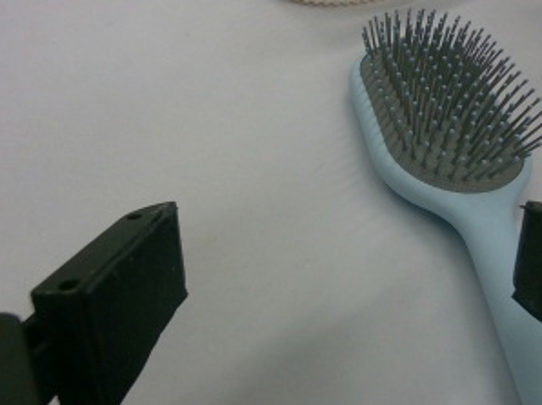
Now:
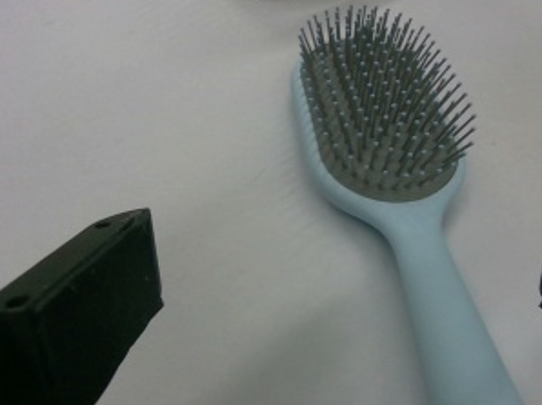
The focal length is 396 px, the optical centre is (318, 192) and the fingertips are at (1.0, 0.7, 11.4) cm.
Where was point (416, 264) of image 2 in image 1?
[490, 255]
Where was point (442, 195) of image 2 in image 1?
[513, 187]
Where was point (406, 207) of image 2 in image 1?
[478, 198]
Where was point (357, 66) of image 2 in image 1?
[426, 60]
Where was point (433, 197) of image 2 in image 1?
[505, 188]
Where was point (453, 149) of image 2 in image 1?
[528, 139]
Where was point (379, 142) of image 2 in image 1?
[453, 130]
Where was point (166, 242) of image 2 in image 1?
[230, 229]
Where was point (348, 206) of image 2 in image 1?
[416, 196]
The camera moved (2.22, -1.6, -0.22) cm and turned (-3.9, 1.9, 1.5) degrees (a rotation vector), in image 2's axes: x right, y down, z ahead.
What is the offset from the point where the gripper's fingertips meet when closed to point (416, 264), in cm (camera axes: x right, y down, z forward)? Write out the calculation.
In image 1: (490, 255)
Lens distortion: small
With the camera's turn undone = (490, 255) rotated by (3.9, -1.9, -1.5) degrees = (475, 223)
Shift in x = 475 − 416 = 59 px
Pixels from centre = 475 − 318 = 157 px
Depth = (focal length × move right − pixels from centre × move ahead) ÷ shift = (396 × 2.22 − 157 × (-0.22)) ÷ 59 = (879.12 − (-34.54)) ÷ 59 = 913.66 ÷ 59 = 15.5 cm
Right of the camera = (x − centre x) × depth ÷ focal length = (416 − 318) × 15.5 ÷ 396 = 3.8 cm
Down from the camera = (y − centre y) × depth ÷ focal length = (264 − 192) × 15.5 ÷ 396 = 2.8 cm
Offset = (right, down, depth) − fingertips = (3.8, 2.8, 15.5) − (1.0, 0.7, 11.4) = (2.8, 2.1, 4.1) cm
Is that point where the fingertips would close? no
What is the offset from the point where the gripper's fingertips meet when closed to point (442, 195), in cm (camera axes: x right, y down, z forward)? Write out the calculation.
In image 1: (513, 187)
Lens distortion: small
With the camera's turn undone = (513, 187) rotated by (3.9, -1.9, -1.5) degrees = (497, 155)
Shift in x = 497 − 442 = 55 px
Pixels from centre = 497 − 318 = 179 px
Depth = (focal length × move right − pixels from centre × move ahead) ÷ shift = (396 × 2.22 − 179 × (-0.22)) ÷ 55 = (879.12 − (-39.38)) ÷ 55 = 918.5 ÷ 55 = 16.7 cm
Right of the camera = (x − centre x) × depth ÷ focal length = (442 − 318) × 16.7 ÷ 396 = 5.2 cm
Down from the camera = (y − centre y) × depth ÷ focal length = (195 − 192) × 16.7 ÷ 396 = 0.1 cm
Offset = (right, down, depth) − fingertips = (5.2, 0.1, 16.7) − (1.0, 0.7, 11.4) = (4.2, -0.6, 5.3) cm
Is that point where the fingertips would close? no
